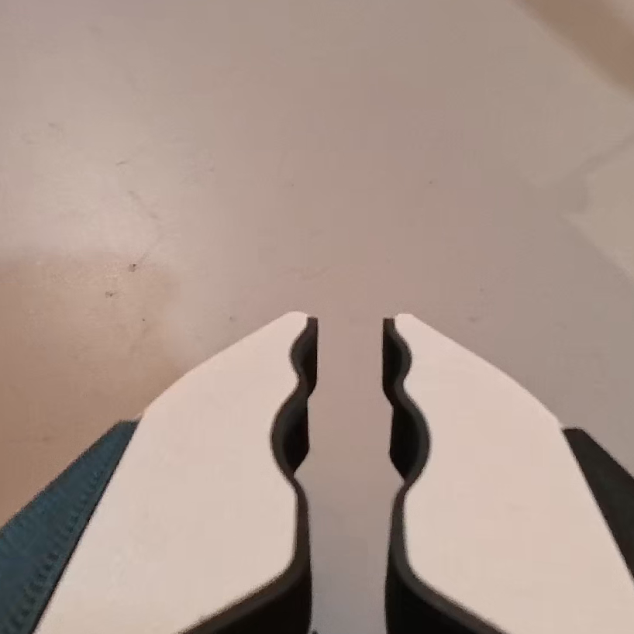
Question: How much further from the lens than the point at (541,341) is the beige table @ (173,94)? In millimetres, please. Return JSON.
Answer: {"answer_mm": 38}

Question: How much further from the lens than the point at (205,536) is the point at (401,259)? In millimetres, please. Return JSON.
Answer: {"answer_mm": 163}

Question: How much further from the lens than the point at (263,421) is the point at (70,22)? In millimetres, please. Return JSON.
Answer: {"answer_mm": 183}

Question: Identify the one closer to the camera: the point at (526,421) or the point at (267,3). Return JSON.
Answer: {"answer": "point at (526,421)"}

